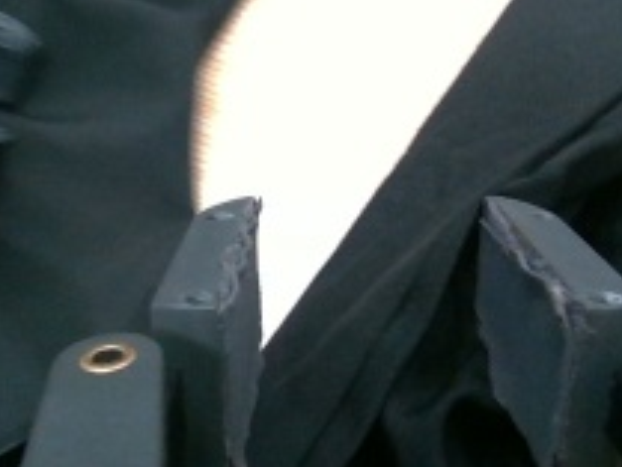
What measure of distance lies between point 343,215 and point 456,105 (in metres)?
0.043

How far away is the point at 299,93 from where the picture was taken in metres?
0.180

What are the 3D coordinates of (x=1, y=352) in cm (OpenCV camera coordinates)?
(-7.1, 2.7, 14.9)

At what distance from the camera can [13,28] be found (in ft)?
0.564

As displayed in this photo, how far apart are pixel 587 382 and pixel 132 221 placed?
0.123 metres

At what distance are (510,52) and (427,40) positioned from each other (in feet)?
0.077

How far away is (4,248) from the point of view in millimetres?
167

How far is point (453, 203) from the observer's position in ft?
0.490

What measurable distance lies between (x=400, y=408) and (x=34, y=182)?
113 mm

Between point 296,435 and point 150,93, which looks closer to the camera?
point 296,435

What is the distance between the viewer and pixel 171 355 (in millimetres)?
72

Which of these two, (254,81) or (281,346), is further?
(254,81)

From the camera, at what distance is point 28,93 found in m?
0.185

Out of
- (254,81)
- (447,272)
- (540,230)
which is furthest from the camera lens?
(254,81)

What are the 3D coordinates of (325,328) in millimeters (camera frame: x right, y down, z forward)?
(3, 20, 135)

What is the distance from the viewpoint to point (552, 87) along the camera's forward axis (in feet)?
0.536

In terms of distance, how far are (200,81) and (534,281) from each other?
0.131 metres

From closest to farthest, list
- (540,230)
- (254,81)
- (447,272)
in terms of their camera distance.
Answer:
(540,230), (447,272), (254,81)

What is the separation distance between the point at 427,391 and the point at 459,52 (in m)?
0.099

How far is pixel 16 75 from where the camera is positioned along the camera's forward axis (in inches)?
6.99

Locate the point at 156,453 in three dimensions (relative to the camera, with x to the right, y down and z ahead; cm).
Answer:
(-1.3, 1.9, 5.6)

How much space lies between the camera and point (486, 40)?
177mm
